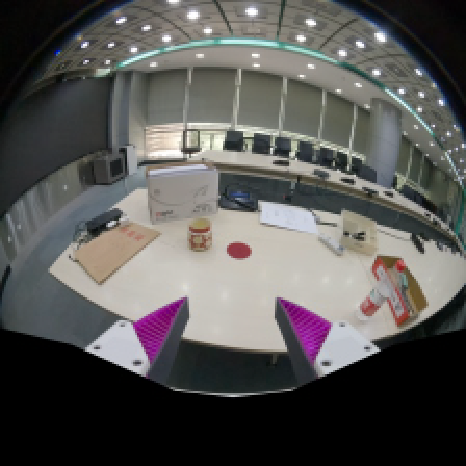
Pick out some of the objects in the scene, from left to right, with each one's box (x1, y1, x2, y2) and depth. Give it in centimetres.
- brown paper envelope: [77, 223, 160, 283], 54.9 cm
- white cardboard box: [146, 162, 218, 225], 72.2 cm
- black office chair: [181, 129, 202, 156], 477.2 cm
- red patterned cup: [187, 218, 212, 252], 60.1 cm
- black office chair: [223, 131, 248, 152], 452.3 cm
- red round coaster: [227, 243, 252, 260], 66.5 cm
- black office chair: [252, 133, 270, 154], 454.5 cm
- white paper: [260, 202, 318, 235], 91.0 cm
- black office chair: [273, 137, 291, 158], 461.6 cm
- black office chair: [295, 141, 314, 162], 450.8 cm
- black office chair: [320, 148, 333, 169], 466.2 cm
- black office chair: [335, 152, 350, 173], 490.1 cm
- beige box: [341, 210, 379, 256], 78.2 cm
- black office chair: [350, 158, 362, 175], 489.8 cm
- white red bottle: [356, 281, 389, 320], 35.1 cm
- black office chair: [358, 164, 377, 183], 271.7 cm

